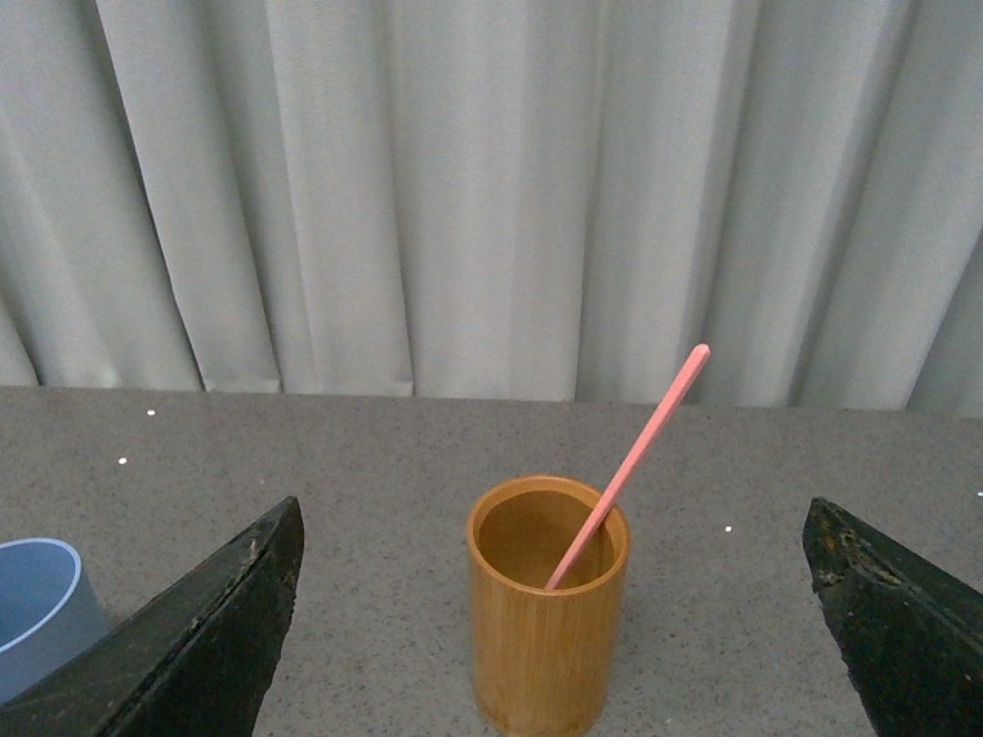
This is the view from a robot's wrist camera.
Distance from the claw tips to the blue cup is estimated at 11.9 inches.
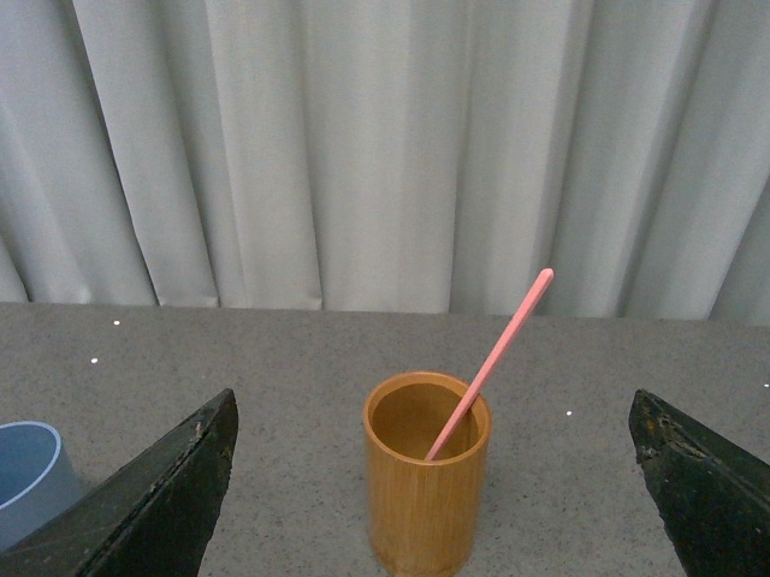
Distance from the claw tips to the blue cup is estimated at 11.8 inches.
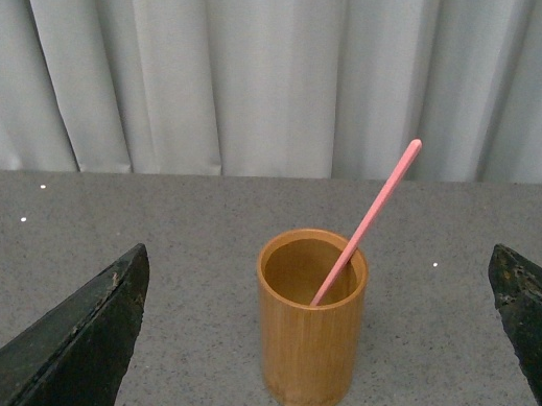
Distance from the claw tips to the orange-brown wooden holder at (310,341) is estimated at 8.6 inches.
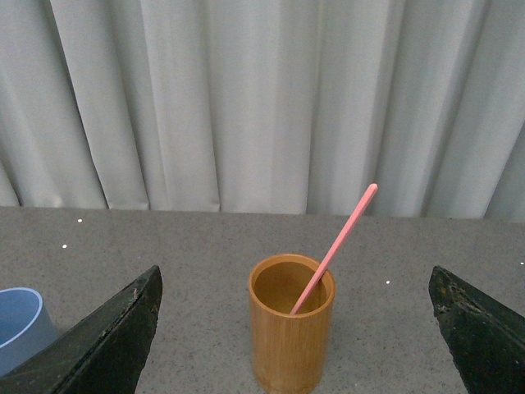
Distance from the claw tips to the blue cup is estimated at 11.9 inches.
